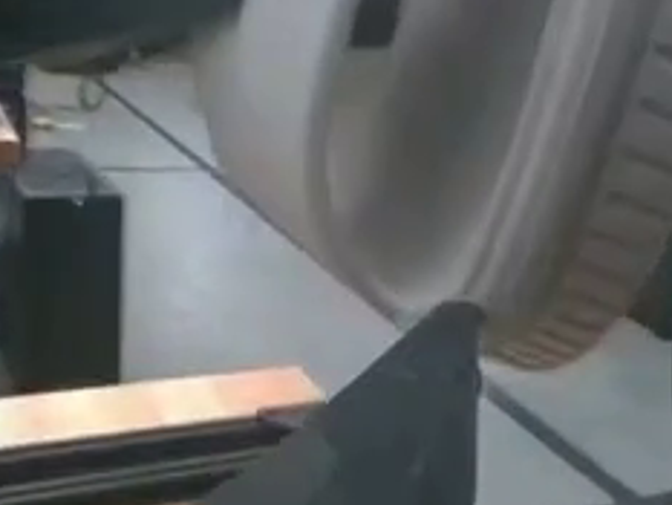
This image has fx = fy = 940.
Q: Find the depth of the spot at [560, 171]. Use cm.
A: I'd say 12.6 centimeters.
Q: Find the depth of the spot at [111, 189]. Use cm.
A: I'd say 241.2 centimeters.
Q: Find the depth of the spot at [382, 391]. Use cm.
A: I'd say 8.2 centimeters.
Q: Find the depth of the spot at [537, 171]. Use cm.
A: I'd say 12.7 centimeters.
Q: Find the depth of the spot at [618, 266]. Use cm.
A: I'd say 13.2 centimeters.
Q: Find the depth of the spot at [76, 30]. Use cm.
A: I'd say 20.9 centimeters.
